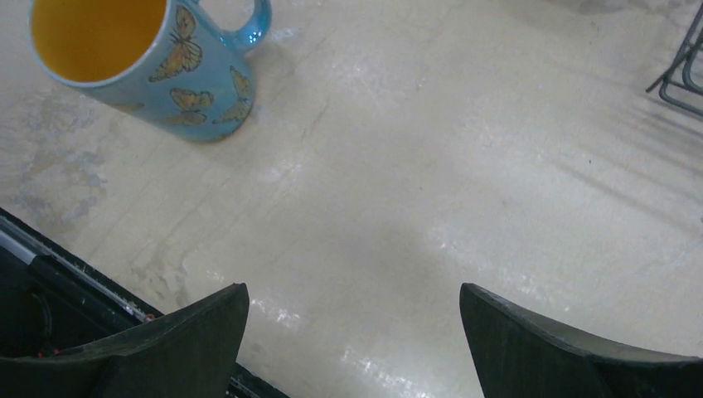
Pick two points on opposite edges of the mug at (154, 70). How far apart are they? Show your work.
Physical span ≈ 12.4 cm
Endpoints: (45, 70), (249, 70)
Span in the image = 249 - 45 = 204 px
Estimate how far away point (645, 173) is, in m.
0.26
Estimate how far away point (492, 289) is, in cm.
25.9
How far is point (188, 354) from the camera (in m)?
0.09
